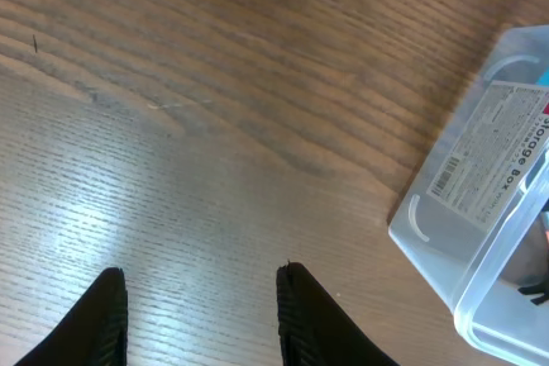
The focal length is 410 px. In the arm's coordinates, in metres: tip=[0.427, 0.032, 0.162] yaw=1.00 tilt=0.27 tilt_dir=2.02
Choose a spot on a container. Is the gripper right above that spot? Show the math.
Container: at (547, 86)
Going straight down, the gripper lands at: (183, 131)
Gap right in the image ≈ 0.185 m
Gap up in the image ≈ 0.036 m
Image right, in the arm's axes = (cos(yaw), sin(yaw)) = (cos(1.00), sin(1.00)) = (0.540, 0.841)
Image up, in the arm's axes = (-sin(yaw), cos(yaw)) = (-0.841, 0.540)
Move = gap right × image right + gap up × image up = 0.185 × (0.540, 0.841) + 0.036 × (-0.841, 0.540) = (0.070, 0.175) m
Target = tip + move = (0.427, 0.032) + (0.070, 0.175) = (0.497, 0.207) m
Distance to move = √(0.070² + 0.175²) = 0.188 m
Lined up (within 0.02 m)? 0.188 ≥ 0.02, so no
